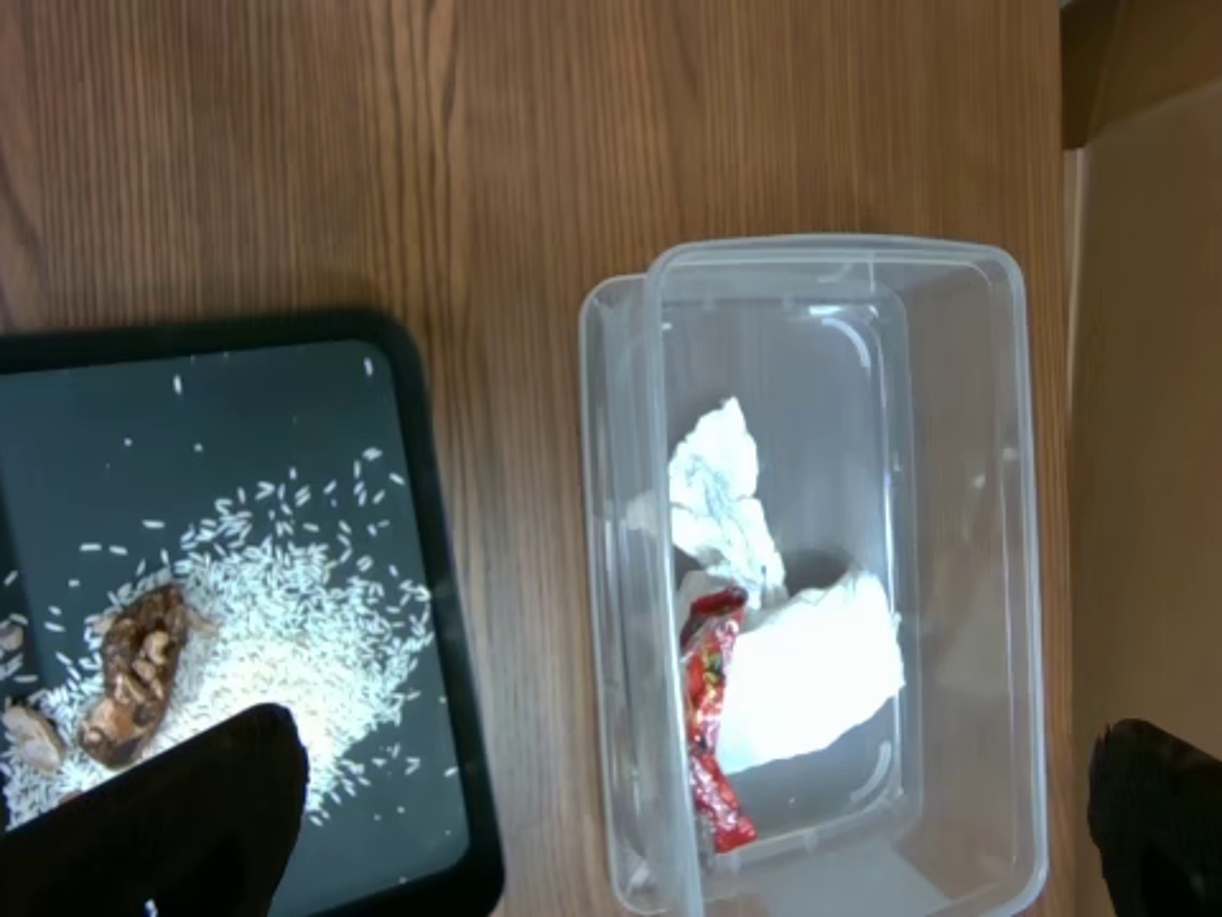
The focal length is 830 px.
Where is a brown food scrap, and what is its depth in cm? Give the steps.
Position in the image: (148, 627)
Edge pixels: (108, 765), (158, 589)
Span in the image = √((158 − 108)² + (765 − 589)²) = 183 px
Real span ≈ 7.1 cm
Depth = focal length × real span ÷ span in the image = 830 × 7.1 ÷ 183 = 32.2 cm
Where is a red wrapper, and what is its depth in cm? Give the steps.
Position in the image: (719, 610)
Edge pixels: (712, 595), (723, 852)
Span in the image = √((723 − 712)² + (852 − 595)²) = 257 px
Real span ≈ 12.7 cm
Depth = focal length × real span ÷ span in the image = 830 × 12.7 ÷ 257 = 41.0 cm
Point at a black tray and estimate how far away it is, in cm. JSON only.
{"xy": [6, 444], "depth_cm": 31.4}
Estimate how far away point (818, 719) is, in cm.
42.6
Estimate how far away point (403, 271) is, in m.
0.372
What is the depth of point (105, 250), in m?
0.327
